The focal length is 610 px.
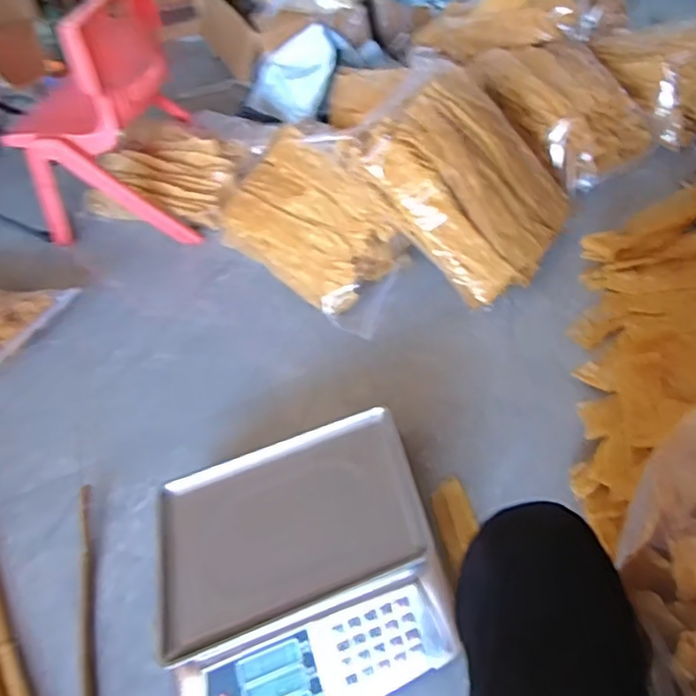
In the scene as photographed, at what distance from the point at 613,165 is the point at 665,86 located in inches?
9.80

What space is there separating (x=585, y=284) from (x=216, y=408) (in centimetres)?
71.4

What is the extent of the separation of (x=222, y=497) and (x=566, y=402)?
1.733 feet

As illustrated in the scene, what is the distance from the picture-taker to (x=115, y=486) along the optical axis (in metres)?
1.110

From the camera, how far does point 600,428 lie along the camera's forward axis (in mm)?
876

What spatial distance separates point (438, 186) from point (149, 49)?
0.705 metres

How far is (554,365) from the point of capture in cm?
102.7

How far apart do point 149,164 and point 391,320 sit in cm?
69.2

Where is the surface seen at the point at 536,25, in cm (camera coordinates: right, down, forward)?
(43.8, -76.0, 130.2)

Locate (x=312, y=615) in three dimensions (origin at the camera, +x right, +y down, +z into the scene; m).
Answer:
(-0.030, 0.324, 0.838)

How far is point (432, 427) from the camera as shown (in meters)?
1.024

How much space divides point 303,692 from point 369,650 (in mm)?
87

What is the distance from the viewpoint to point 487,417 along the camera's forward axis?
1003 mm

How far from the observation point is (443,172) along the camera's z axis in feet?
3.334

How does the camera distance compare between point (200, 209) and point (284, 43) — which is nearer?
point (200, 209)

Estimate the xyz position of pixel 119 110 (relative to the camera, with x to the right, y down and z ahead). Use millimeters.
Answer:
(-420, -463, 1253)

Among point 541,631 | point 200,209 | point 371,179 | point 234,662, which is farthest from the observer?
point 200,209

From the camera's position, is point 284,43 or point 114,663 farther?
point 284,43

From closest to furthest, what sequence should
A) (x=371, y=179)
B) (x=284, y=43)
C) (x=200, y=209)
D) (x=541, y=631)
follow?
(x=541, y=631)
(x=371, y=179)
(x=200, y=209)
(x=284, y=43)

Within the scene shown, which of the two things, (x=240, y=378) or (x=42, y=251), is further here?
(x=42, y=251)

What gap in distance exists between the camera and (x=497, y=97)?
1279 millimetres

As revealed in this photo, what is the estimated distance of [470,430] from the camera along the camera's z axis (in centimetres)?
100.2

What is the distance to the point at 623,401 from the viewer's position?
2.785 ft
